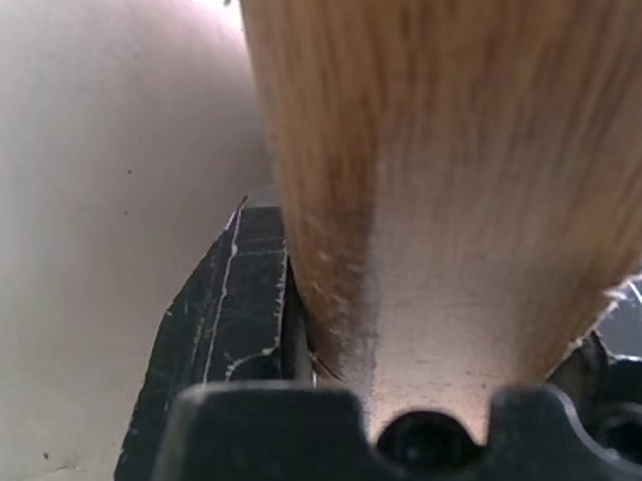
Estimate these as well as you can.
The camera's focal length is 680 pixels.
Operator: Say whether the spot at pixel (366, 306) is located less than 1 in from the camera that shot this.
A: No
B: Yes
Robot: A
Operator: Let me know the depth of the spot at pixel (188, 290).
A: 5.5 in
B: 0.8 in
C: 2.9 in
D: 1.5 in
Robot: C
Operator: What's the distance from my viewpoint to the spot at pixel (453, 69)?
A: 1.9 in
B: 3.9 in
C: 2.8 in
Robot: A
